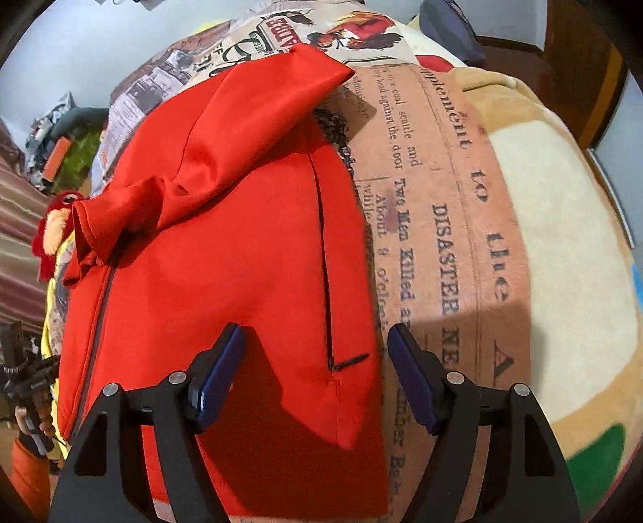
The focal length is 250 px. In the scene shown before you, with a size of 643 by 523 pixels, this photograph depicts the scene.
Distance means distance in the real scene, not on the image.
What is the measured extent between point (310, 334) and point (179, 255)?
98mm

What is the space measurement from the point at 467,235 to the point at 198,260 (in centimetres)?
15.2

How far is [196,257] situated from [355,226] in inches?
3.71

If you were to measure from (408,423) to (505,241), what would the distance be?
0.103 meters

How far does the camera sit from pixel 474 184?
4.51 inches

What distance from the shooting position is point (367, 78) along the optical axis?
0.573ft

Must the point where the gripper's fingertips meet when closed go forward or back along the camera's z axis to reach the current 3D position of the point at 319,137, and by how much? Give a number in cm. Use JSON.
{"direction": "forward", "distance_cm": 3.0}

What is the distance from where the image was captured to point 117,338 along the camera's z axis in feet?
0.419

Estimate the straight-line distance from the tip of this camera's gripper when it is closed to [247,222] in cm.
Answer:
7.4

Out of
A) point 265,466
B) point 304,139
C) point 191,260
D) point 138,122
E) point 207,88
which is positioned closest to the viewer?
point 265,466

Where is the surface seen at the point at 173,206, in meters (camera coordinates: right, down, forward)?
(-0.097, -0.041, 0.146)

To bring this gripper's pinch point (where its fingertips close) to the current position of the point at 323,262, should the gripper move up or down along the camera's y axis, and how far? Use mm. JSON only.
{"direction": "up", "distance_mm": 38}

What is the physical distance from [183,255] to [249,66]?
0.183m

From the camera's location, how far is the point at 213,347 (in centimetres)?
9.2

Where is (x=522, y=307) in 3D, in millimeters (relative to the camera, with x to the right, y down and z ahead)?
(104, 20, 88)

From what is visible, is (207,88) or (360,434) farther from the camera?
(207,88)

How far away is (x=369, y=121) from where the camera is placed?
0.164 metres

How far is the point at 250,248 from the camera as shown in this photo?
0.131 m

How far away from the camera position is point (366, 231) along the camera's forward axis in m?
0.136

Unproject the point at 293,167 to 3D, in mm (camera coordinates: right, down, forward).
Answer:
(-13, -62, 146)

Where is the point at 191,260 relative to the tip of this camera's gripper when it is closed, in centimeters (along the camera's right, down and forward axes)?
(-7.6, -4.0, 0.7)

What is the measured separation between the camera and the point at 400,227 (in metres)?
0.129

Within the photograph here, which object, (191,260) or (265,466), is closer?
(265,466)

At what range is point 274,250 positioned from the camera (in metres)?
0.127

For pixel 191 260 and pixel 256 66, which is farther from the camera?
pixel 256 66

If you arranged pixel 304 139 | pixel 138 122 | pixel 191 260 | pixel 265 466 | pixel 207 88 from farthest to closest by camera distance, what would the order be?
pixel 138 122, pixel 207 88, pixel 304 139, pixel 191 260, pixel 265 466

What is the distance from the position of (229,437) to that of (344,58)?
13.67 inches
